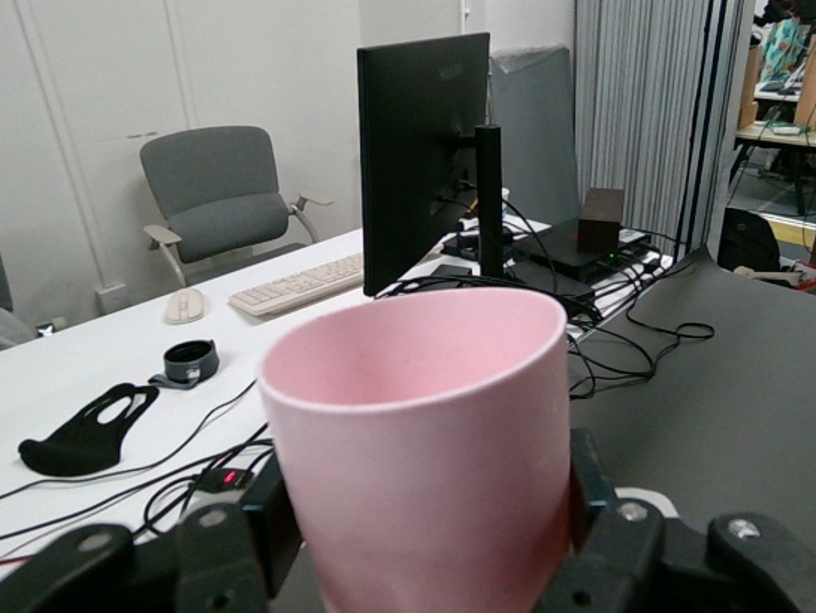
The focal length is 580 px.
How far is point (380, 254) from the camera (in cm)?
77.6
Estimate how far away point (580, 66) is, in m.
2.480
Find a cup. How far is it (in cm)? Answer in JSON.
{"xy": [425, 456], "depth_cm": 9.7}
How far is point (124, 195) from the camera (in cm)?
199.4
